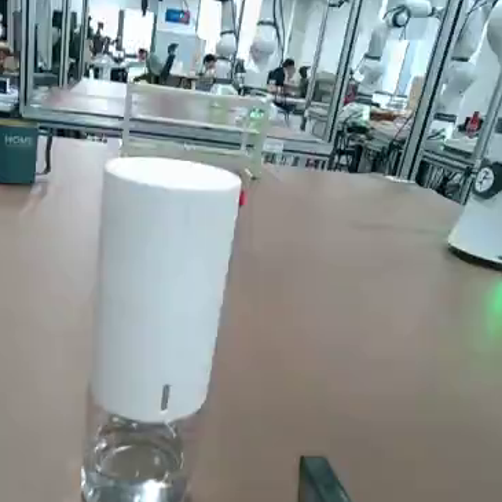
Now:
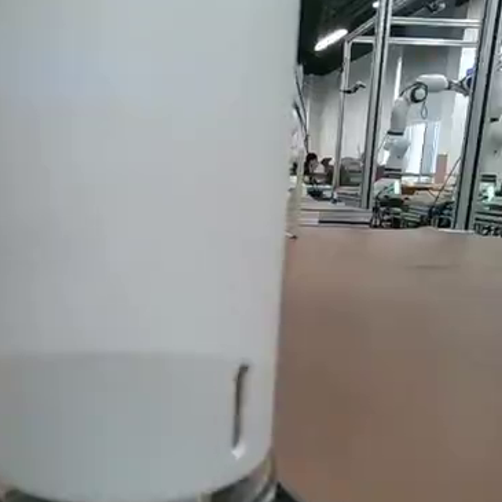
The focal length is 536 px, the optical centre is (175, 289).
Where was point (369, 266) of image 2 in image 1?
[310, 219]
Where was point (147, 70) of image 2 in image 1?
[157, 271]
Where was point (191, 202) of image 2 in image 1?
[169, 315]
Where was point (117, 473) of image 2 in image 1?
[131, 412]
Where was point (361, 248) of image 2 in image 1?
[309, 196]
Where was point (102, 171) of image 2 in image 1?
[136, 305]
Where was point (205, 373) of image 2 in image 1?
[169, 376]
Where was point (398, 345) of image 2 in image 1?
[308, 305]
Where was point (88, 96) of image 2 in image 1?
[133, 279]
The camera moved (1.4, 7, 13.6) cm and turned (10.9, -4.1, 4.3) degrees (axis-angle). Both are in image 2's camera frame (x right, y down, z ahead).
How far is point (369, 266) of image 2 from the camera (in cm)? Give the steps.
Same point in image 1: (310, 219)
Lens distortion: small
With the camera's turn undone = (310, 219) rotated by (-10.9, 4.1, -4.3) degrees = (348, 309)
Disparity in y = 309 - 266 = 43 px
Pixels from centre = 309 - 289 = 20 px
Depth = (focal length × move down - pixels from centre × move ahead) / disparity = (536 × 7 - 20 × 13.6) / 43 = (3752 - 272) / 43 = 3480 / 43 = 80.9 cm
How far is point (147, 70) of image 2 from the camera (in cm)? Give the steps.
Same point in image 1: (157, 271)
Lens distortion: small
With the camera's turn undone = (157, 271) rotated by (-10.9, 4.1, -4.3) degrees = (198, 374)
Disparity in y = 374 - 70 = 304 px
Pixels from centre = 374 - 289 = 85 px
Depth = (focal length × move down - pixels from centre × move ahead) / disparity = (536 × 7 - 85 × 13.6) / 304 = (3752 - 1156) / 304 = 2596 / 304 = 8.5 cm
